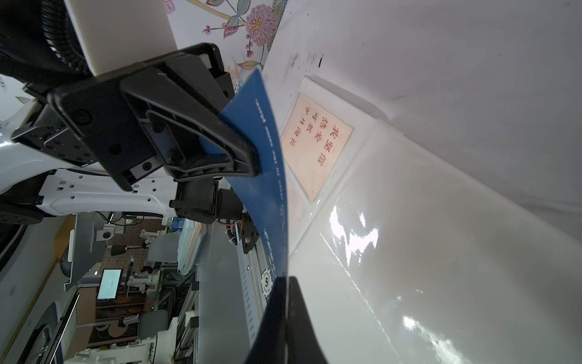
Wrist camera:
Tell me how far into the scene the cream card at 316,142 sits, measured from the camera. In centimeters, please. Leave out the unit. 26.4
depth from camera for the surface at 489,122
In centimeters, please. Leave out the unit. 12.8
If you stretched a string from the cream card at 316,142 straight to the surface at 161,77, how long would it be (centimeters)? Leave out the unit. 19.3
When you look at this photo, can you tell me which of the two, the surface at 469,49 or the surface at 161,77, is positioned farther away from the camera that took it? surface at 469,49
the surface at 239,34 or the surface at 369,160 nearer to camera surface at 369,160
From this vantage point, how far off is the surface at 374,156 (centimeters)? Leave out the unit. 18.5
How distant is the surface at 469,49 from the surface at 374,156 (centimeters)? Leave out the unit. 9.3
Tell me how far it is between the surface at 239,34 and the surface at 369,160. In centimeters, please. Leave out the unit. 52.9
